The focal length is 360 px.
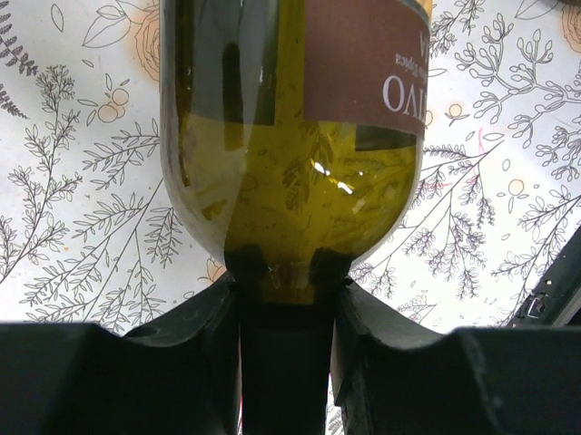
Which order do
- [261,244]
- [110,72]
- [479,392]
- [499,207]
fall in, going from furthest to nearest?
[499,207] > [110,72] > [261,244] > [479,392]

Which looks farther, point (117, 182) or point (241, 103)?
point (117, 182)

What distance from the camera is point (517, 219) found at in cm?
19.6

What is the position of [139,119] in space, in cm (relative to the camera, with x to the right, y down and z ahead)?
(-7.7, -5.1, 17.8)

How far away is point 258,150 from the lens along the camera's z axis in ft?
0.269

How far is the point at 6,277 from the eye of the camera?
7.17 inches

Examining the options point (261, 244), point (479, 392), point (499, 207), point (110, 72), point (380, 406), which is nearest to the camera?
point (479, 392)

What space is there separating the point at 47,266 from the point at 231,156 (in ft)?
0.510

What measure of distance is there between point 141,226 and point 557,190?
0.228 m

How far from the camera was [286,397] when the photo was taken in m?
0.106

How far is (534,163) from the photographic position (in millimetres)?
193

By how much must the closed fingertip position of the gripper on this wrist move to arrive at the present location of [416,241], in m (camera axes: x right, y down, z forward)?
(0.070, -0.008, 0.045)

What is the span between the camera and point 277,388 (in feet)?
0.345

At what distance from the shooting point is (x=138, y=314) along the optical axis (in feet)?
0.619

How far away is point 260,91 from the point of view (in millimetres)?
79

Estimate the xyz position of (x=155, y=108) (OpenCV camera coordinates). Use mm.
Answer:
(-69, -57, 178)

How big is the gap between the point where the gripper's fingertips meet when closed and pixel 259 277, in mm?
51

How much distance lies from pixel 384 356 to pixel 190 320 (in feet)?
0.152

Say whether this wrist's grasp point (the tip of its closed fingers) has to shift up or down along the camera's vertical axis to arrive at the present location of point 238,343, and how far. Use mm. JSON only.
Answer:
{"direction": "down", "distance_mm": 20}

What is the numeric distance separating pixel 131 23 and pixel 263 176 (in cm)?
14.4

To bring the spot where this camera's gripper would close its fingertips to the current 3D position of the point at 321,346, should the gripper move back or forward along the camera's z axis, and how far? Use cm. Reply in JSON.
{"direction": "back", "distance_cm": 4.2}

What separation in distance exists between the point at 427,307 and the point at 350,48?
0.161 m

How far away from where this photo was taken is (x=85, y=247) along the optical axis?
18.3 centimetres

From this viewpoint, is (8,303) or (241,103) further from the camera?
(8,303)

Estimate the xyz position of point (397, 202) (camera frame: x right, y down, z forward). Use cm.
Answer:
(2.9, -0.5, 9.8)

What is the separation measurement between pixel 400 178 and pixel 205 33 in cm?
6.0

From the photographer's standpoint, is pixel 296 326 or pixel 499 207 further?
pixel 499 207
